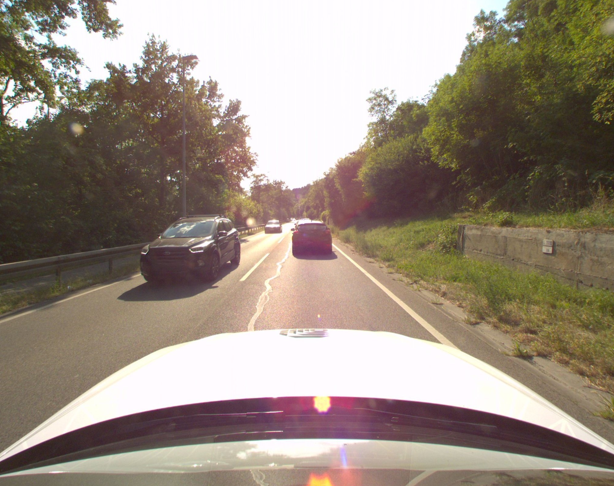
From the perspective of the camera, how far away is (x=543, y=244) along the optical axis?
238 inches

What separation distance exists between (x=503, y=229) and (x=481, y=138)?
6.61m

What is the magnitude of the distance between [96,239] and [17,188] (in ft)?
13.5

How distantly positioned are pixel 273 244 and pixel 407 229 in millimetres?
7593

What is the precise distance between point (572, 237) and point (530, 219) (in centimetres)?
151

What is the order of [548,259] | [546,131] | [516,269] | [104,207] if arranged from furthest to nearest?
1. [104,207]
2. [546,131]
3. [516,269]
4. [548,259]

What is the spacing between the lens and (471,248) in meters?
8.60

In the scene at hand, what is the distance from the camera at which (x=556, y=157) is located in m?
8.84

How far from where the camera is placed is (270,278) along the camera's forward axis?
7.68 m

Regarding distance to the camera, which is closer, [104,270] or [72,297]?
[72,297]

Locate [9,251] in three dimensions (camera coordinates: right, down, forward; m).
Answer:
(-9.62, 0.24, 9.38)

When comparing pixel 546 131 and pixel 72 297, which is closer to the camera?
pixel 72 297

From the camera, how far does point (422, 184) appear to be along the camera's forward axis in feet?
63.1

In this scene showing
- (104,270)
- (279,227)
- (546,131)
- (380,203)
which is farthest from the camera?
(279,227)

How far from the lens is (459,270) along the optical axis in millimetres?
6599

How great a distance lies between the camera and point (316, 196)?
7776cm

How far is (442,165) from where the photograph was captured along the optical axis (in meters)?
16.9

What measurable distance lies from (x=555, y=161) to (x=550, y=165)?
0.82 ft

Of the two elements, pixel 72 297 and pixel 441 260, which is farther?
pixel 441 260

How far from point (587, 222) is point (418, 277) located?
3.25m

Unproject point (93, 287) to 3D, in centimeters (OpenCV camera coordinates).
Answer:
(-526, 106, 727)

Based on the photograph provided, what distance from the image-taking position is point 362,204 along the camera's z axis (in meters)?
25.5

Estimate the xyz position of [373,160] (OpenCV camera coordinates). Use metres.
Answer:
(5.24, -6.52, 23.25)
